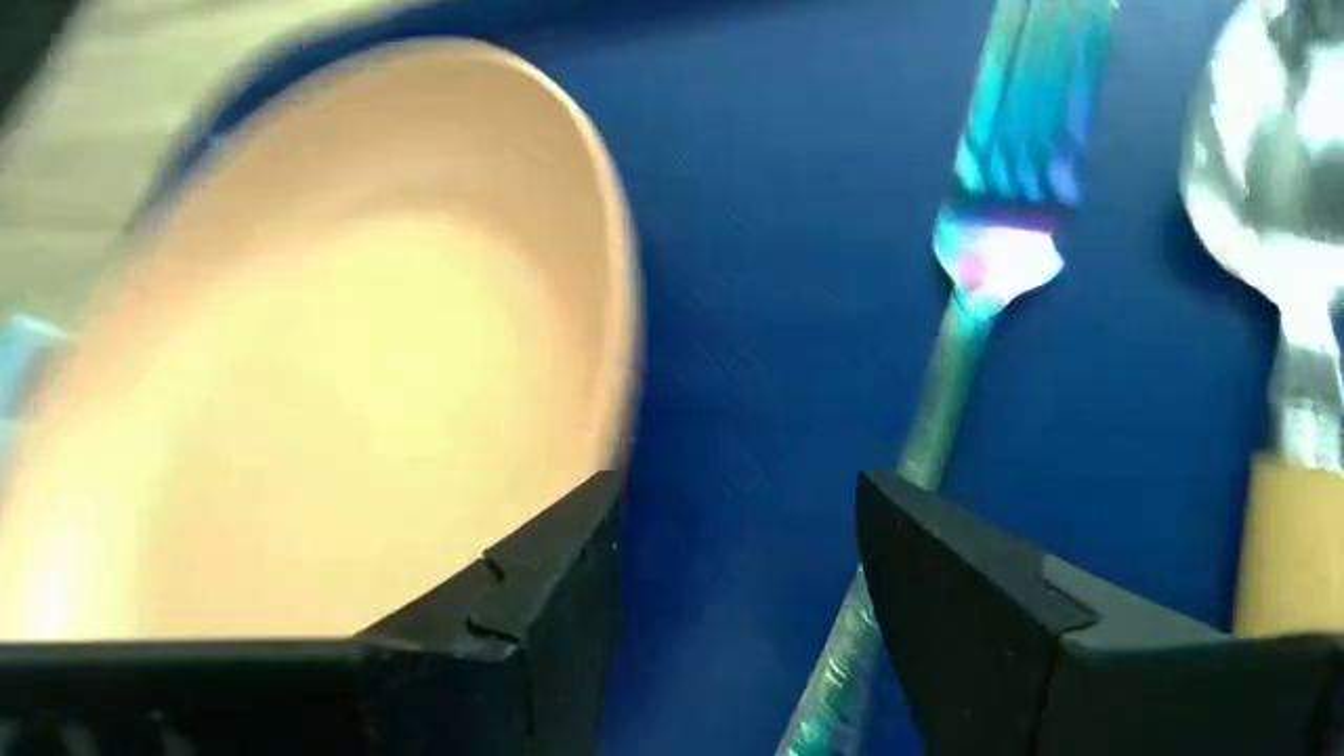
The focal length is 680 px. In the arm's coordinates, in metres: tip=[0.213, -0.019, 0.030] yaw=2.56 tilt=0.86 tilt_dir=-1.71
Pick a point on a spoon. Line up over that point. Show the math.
Spoon: pixel (1282, 232)
Going straight down, the gripper lands at: (836, 545)
Offset right in the image ≈ 0.094 m
Offset up in the image ≈ 0.055 m
Image right, in the arm's axes = (cos(yaw), sin(yaw)) = (cos(2.56), sin(2.56)) = (-0.836, 0.549)
Image up, in the arm's axes = (-sin(yaw), cos(yaw)) = (-0.549, -0.836)
Move = offset right × image right + offset up × image up = 0.094 × (-0.836, 0.549) + 0.055 × (-0.549, -0.836) = (-0.109, 0.006) m
New position = tip + move = (0.213, -0.019) + (-0.109, 0.006) = (0.104, -0.013) m
Distance to move = √((-0.109)² + 0.006²) = 0.109 m
Already lined up (within 0.02 m)? 0.109 ≥ 0.02, so no
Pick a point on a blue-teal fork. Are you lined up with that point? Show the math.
Blue-teal fork: pixel (988, 250)
Going straight down, the gripper lands at: (836, 545)
Offset right in the image ≈ 0.042 m
Offset up in the image ≈ 0.066 m
Image right, in the arm's axes = (cos(yaw), sin(yaw)) = (cos(2.56), sin(2.56)) = (-0.836, 0.549)
Image up, in the arm's axes = (-sin(yaw), cos(yaw)) = (-0.549, -0.836)
Move = offset right × image right + offset up × image up = 0.042 × (-0.836, 0.549) + 0.066 × (-0.549, -0.836) = (-0.071, -0.032) m
New position = tip + move = (0.213, -0.019) + (-0.071, -0.032) = (0.142, -0.051) m
Distance to move = √((-0.071)² + (-0.032)²) = 0.078 m
Lined up (within 0.02 m)? 0.078 ≥ 0.02, so no
